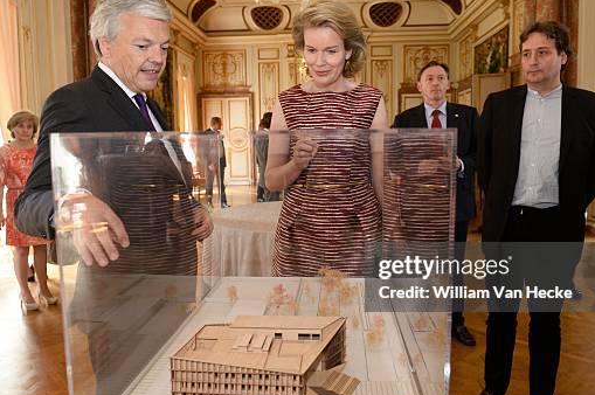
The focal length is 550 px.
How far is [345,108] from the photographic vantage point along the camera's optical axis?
1303 mm

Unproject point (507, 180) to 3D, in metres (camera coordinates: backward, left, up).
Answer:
(-2.45, -0.95, 0.08)

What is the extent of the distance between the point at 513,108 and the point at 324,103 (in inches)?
59.8

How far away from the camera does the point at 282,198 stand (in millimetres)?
1028

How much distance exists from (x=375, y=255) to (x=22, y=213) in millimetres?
711

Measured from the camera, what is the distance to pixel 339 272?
101 cm

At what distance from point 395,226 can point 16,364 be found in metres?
3.33

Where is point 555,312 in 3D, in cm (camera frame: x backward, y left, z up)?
(-242, -115, -51)

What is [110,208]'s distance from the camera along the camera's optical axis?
88 cm

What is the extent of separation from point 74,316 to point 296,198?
43 cm

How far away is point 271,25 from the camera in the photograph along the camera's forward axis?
15.6m

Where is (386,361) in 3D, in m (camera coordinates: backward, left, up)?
(-0.97, -0.16, -0.29)

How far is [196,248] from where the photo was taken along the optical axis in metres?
1.01

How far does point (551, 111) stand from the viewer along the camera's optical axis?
8.00 ft

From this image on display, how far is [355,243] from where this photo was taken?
39.5 inches

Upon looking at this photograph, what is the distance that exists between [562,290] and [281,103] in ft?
6.25

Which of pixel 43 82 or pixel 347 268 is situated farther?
pixel 43 82

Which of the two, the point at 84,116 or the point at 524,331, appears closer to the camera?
the point at 84,116

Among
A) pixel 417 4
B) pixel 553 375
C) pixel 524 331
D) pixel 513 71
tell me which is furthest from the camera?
pixel 417 4

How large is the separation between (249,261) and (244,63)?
1551 centimetres

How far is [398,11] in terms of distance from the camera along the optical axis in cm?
1511

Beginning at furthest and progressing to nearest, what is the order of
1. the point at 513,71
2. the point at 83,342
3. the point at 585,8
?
1. the point at 513,71
2. the point at 585,8
3. the point at 83,342

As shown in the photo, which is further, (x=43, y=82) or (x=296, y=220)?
(x=43, y=82)
